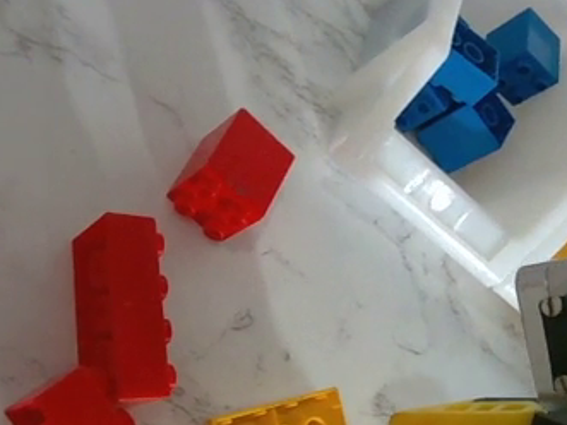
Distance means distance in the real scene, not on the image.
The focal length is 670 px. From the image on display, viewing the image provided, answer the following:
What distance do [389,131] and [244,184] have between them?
0.274 ft

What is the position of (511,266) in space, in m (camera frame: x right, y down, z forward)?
(0.120, 0.029, 0.355)

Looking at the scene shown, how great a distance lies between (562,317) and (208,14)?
23.1 cm

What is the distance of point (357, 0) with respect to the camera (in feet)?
1.37

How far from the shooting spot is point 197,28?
0.33 m

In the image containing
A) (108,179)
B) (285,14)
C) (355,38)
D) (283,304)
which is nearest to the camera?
(108,179)

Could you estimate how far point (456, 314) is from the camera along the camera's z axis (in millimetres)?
377

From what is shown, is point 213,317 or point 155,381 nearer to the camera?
point 155,381

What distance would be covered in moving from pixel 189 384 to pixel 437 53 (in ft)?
0.59

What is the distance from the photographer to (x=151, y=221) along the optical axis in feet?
0.77

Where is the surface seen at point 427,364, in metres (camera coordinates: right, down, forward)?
(0.076, 0.080, 0.348)

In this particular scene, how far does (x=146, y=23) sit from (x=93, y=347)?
155 millimetres

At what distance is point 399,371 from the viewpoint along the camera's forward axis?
334mm

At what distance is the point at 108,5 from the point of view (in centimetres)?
29.8

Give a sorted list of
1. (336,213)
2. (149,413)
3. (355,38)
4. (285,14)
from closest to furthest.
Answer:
(149,413), (336,213), (285,14), (355,38)

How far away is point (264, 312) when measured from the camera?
29.3 cm

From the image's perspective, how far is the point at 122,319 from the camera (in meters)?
0.22

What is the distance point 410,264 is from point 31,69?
0.699 ft

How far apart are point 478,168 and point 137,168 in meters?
0.22

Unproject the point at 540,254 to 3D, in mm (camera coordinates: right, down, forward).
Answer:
(135, 22, 355)

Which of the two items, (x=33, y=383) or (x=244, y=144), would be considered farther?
(x=244, y=144)

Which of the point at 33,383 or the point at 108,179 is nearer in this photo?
the point at 33,383

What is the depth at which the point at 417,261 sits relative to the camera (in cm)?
37.2
